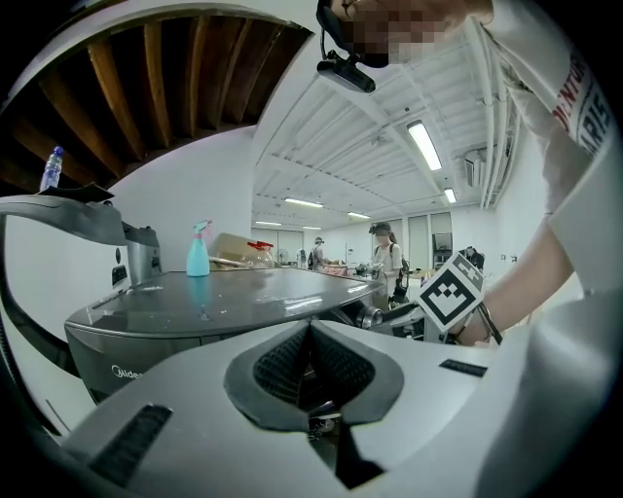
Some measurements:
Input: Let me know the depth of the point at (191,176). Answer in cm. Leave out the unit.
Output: 115.0
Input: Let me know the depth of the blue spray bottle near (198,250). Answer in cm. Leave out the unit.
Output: 44.1
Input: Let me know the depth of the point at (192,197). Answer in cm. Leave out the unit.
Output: 118.7
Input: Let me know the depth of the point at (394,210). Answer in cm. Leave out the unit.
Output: 411.2
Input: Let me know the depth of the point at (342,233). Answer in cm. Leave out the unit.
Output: 484.0
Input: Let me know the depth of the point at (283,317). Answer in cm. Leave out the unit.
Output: 17.5
